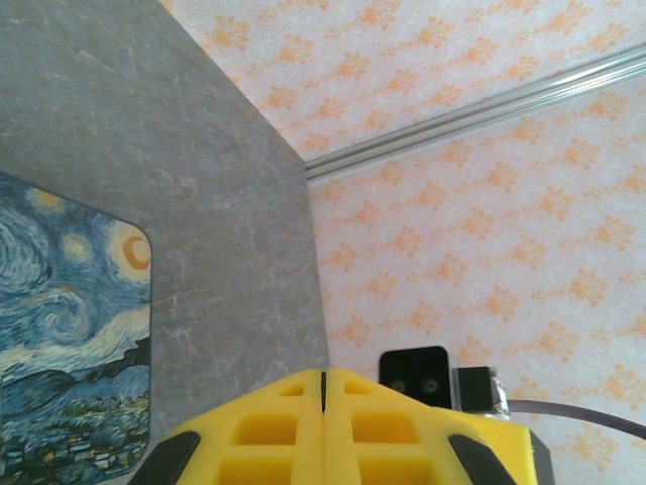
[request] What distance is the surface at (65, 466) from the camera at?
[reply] Its depth is about 160 mm.
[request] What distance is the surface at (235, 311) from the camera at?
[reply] Its depth is about 435 mm.
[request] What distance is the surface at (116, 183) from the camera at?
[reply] Its depth is about 322 mm.
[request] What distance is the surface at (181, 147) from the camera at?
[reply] Its depth is about 416 mm.
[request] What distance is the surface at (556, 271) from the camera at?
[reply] Its depth is about 611 mm.
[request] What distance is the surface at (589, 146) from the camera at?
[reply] Its depth is about 642 mm.
